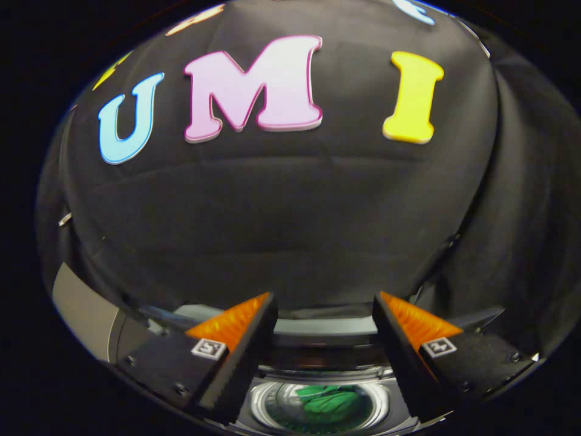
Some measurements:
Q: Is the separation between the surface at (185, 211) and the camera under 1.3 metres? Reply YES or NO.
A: YES.
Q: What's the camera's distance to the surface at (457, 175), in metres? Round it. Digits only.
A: 0.43
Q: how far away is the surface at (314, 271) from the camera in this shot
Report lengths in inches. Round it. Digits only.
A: 27
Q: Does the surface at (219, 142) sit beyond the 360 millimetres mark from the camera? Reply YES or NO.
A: YES.
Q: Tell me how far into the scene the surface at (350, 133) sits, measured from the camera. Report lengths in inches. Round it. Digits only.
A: 17
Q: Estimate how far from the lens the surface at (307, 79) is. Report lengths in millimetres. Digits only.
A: 357
